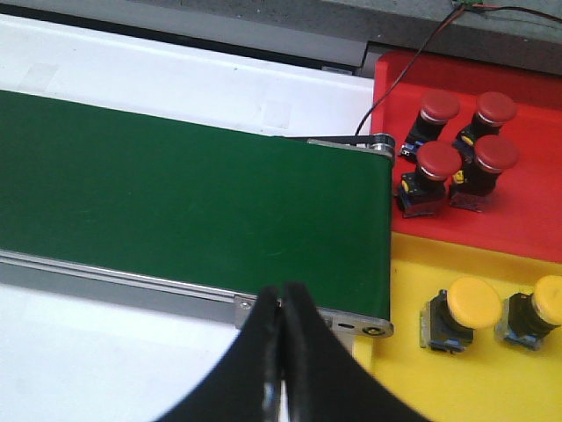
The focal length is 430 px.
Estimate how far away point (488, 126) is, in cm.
41.8
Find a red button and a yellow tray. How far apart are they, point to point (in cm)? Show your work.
Red button: at (440, 160), depth ~ 37.0 cm
Yellow tray: at (496, 381), depth ~ 34.5 cm
Offset across the image ~ 18.1 cm
Depth offset = 37.0 - 34.5 = 2.5 cm
Straight-line distance = sqrt(offset across the image**2 + depth offset**2) = sqrt(18.1**2 + 2.5**2) = 18.3 cm
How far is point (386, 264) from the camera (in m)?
0.322
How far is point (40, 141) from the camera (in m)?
0.363
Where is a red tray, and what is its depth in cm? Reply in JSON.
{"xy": [520, 223], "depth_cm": 43.1}
